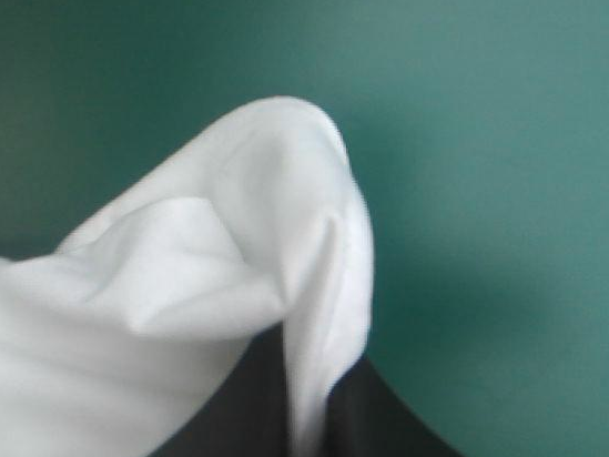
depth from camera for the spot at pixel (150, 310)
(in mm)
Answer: approximately 129 mm
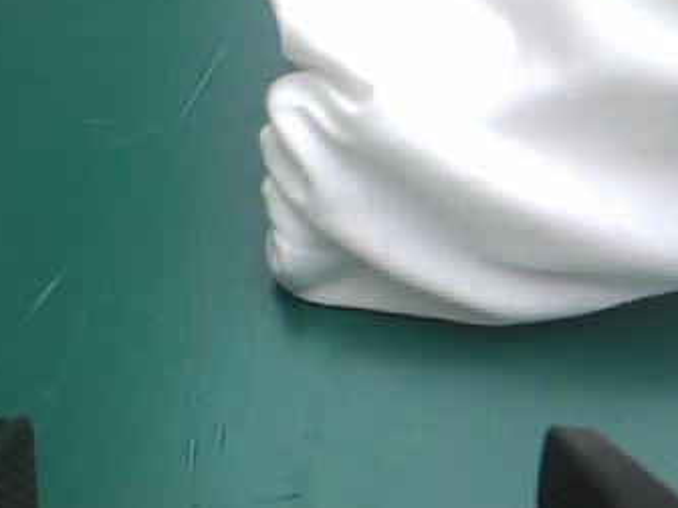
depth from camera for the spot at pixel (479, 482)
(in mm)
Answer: approximately 208 mm
